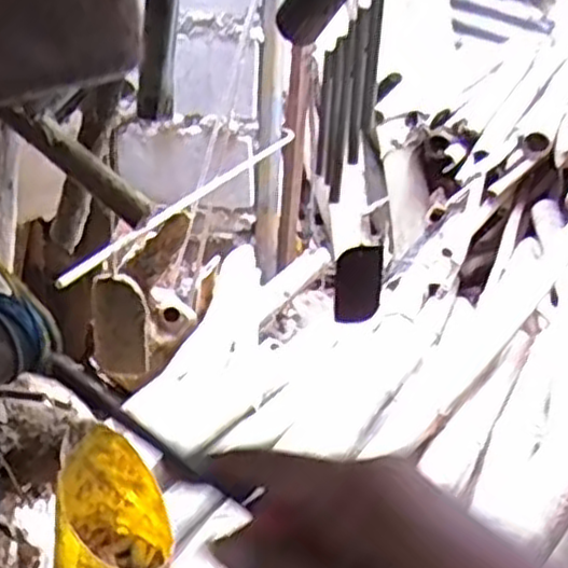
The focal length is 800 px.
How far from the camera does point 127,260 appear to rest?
131.5cm

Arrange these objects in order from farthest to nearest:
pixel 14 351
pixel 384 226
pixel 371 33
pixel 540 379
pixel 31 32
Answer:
1. pixel 384 226
2. pixel 540 379
3. pixel 371 33
4. pixel 14 351
5. pixel 31 32

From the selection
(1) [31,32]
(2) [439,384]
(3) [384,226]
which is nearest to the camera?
(1) [31,32]

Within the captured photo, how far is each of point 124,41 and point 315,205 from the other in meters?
2.119

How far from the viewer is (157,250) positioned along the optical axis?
1.279m

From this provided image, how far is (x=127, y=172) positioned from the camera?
217.2 cm

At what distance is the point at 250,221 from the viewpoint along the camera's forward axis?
2.141 m

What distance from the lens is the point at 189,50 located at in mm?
1991

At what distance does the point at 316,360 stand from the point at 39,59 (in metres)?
1.385

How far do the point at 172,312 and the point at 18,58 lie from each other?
120.5cm

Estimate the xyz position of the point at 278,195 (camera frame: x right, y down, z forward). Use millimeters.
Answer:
(-16, -234, 2141)

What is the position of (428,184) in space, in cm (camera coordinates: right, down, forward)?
(38.0, -26.2, 218.4)

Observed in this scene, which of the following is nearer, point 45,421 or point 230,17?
point 45,421

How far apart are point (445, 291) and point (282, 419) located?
1.853 feet

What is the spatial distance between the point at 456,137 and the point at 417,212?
0.223 meters

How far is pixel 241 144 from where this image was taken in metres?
1.990

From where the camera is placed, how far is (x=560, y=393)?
3.499 ft

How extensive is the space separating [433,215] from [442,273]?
0.325 m

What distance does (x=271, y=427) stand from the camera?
4.833 feet

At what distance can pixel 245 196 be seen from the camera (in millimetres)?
2033

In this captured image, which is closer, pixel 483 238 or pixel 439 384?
pixel 439 384

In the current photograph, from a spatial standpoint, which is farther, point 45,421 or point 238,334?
point 238,334

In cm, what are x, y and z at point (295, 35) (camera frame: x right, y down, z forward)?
(0.8, -19.0, 62.4)
